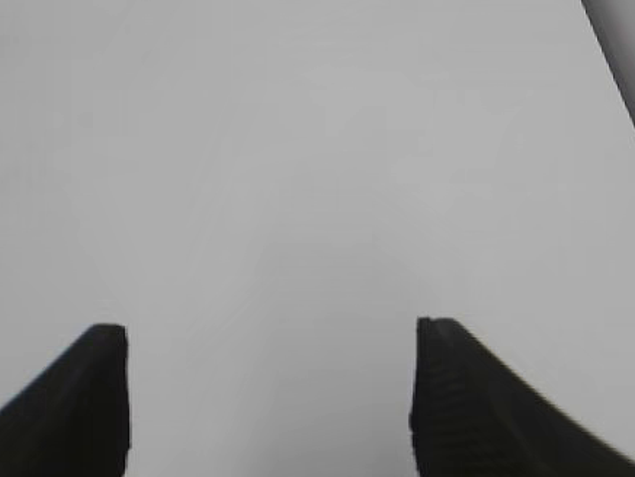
The spot at 230,45 is further than the spot at 131,467 by how much? Use m. A rough figure will do. Reply in plain English.
The distance from the camera to the spot at 230,45 minus the distance to the spot at 131,467 comes out to 0.16 meters.

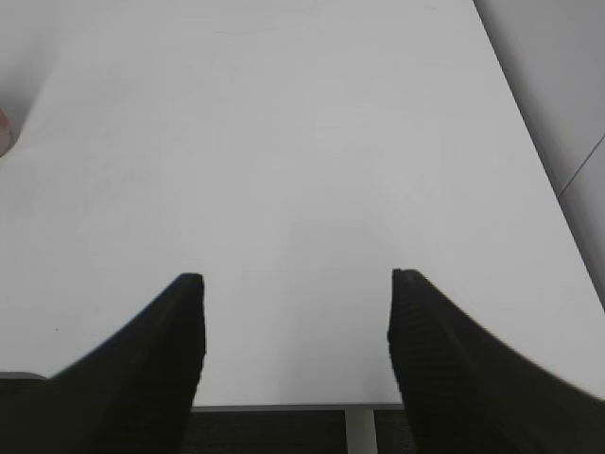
The spot at 148,121 is further than the spot at 41,337 by how much? Use m. A rough figure will do. Reply in plain English.
The distance from the camera to the spot at 148,121 minus the distance to the spot at 41,337 comes out to 0.13 meters.

